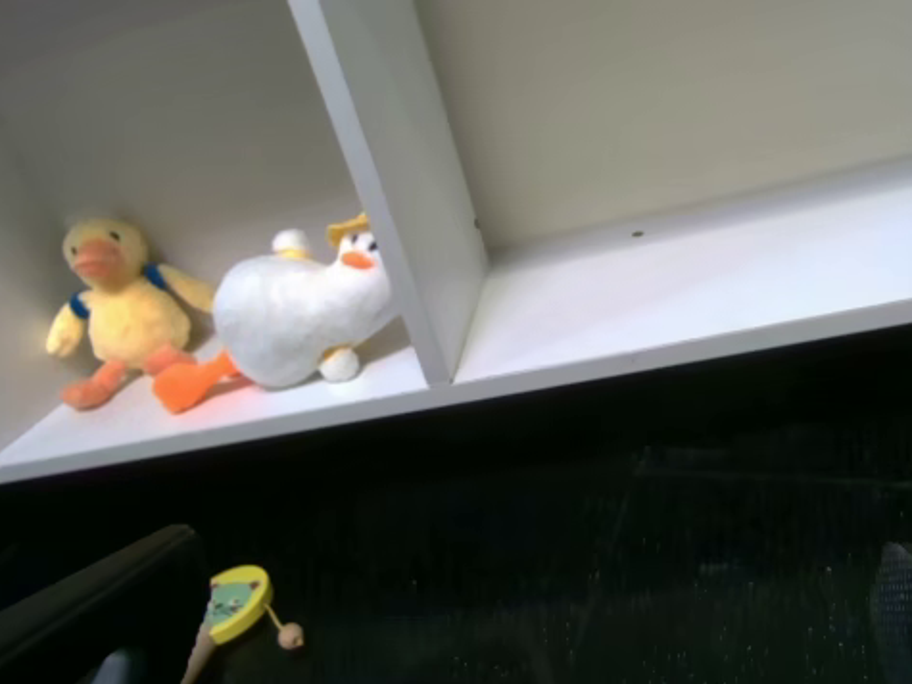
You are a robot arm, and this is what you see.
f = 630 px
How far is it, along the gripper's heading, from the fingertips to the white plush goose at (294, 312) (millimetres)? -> ~234mm
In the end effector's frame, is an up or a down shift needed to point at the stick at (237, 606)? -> down
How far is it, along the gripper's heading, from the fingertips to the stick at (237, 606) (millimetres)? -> ~153mm
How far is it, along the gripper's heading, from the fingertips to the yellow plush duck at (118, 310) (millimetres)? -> ~315mm
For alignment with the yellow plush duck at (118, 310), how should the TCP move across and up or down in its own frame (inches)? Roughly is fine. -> left by 11in, then down by 4in
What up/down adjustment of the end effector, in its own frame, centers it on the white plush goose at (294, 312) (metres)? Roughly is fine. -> down by 0.07m
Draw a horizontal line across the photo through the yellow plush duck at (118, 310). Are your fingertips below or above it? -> below
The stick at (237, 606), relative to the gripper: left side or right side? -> left
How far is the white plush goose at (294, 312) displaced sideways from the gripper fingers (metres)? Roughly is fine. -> left by 0.12m
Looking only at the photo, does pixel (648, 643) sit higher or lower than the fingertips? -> lower
